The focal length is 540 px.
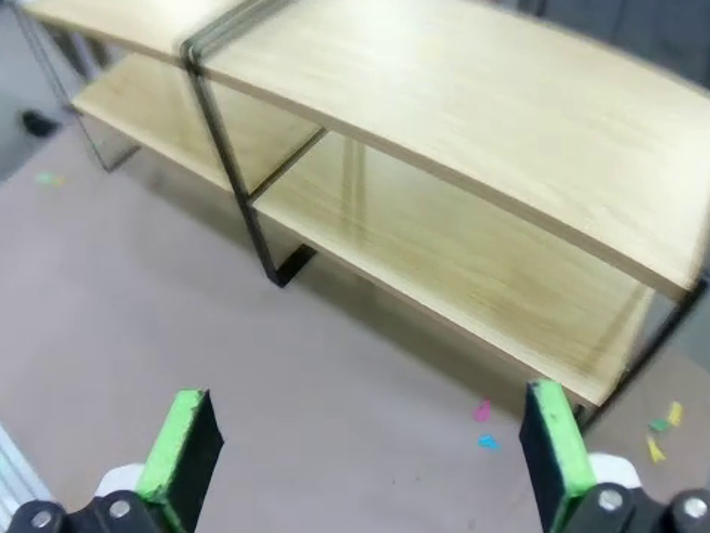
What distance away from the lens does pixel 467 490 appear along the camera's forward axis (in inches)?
20.72

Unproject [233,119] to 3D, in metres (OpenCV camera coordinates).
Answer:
(-0.152, -0.185, 0.646)

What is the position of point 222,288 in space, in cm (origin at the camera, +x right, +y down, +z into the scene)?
(-17.6, 3.0, 69.7)

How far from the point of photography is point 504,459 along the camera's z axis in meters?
0.54

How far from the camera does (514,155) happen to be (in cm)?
33.0

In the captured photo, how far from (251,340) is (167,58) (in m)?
0.35

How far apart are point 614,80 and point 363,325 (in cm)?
40.3

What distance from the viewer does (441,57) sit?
0.39m

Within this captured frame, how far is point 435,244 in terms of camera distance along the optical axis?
514 millimetres

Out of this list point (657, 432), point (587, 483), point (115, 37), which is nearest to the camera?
point (587, 483)

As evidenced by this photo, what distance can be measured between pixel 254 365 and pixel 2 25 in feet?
13.23

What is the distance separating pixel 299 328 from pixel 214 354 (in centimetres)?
11.0

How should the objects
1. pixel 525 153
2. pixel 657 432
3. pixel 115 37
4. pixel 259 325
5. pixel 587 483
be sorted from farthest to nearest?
pixel 259 325 → pixel 657 432 → pixel 115 37 → pixel 525 153 → pixel 587 483

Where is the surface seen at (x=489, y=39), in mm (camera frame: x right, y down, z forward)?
(111, -187, 407)

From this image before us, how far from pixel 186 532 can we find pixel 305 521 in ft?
1.53

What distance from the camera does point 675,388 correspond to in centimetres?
55.9

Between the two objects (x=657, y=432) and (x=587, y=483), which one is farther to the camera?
(x=657, y=432)

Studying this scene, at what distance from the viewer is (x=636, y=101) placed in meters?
0.36

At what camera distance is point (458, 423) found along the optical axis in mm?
570

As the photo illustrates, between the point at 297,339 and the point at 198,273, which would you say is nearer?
the point at 297,339

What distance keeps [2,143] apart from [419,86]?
8.693ft

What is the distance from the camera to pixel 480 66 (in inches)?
15.14

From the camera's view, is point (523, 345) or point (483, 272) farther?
point (483, 272)
